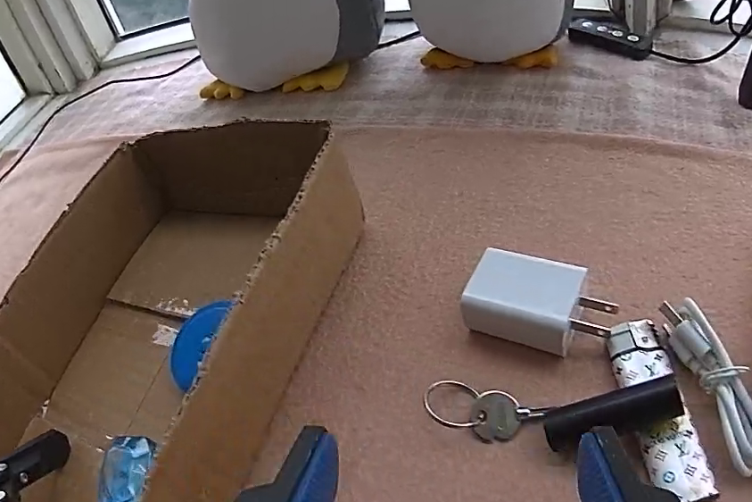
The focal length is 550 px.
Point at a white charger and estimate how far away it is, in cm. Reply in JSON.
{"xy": [520, 298], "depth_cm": 22.4}
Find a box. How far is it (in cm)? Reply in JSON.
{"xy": [252, 213], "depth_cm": 31.5}
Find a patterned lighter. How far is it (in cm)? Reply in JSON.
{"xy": [673, 455], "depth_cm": 18.4}
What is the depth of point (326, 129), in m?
0.25
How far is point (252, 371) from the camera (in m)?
0.20
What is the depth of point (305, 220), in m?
0.23
